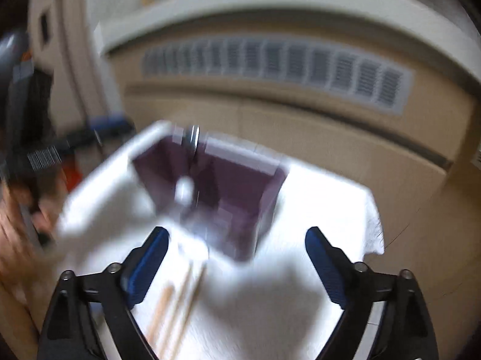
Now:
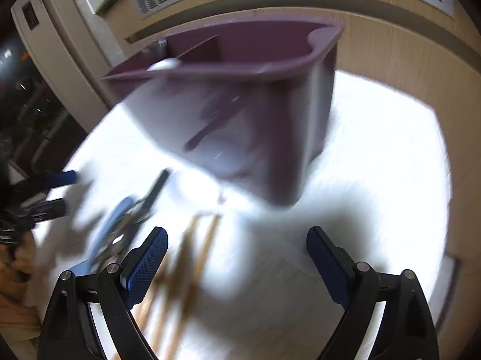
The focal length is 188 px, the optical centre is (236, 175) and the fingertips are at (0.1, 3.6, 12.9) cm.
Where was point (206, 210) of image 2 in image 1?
[196, 260]
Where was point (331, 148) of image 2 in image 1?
[277, 226]
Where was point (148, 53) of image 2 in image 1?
[163, 146]
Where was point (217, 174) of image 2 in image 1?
[205, 240]
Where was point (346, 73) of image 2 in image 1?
[300, 163]
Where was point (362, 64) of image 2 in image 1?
[315, 156]
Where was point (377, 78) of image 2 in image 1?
[324, 167]
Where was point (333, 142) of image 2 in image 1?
[279, 221]
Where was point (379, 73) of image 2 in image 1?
[327, 161]
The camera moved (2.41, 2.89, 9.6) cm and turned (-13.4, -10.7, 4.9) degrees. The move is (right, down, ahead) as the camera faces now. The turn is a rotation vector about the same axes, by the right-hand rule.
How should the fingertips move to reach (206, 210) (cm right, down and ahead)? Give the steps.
In image 1: (196, 260)
Lens distortion: too large to triangulate
Depth by eye ≈ 13.7 cm
Right of the camera = (x - centre x) * depth / focal length = (206 - 236) * 13.7 / 188 = -2.2 cm
Down from the camera = (y - centre y) * depth / focal length = (210 - 175) * 13.7 / 188 = 2.6 cm
Offset = (right, down, depth) - fingertips = (-2.2, 2.6, 13.7) - (0.1, 3.6, 12.9) = (-2.3, -1.0, 0.8) cm
Would closing now pinch that exact spot? maybe
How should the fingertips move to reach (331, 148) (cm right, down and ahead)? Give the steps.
In image 1: (277, 226)
Lens distortion: too large to triangulate
Depth by eye ≈ 13.9 cm
Right of the camera ≈ 7.8 cm
Down from the camera ≈ -2.2 cm
Offset = (right, down, depth) - fingertips = (7.8, -2.2, 13.9) - (0.1, 3.6, 12.9) = (7.7, -5.8, 1.0) cm
Would closing now pinch that exact spot? no
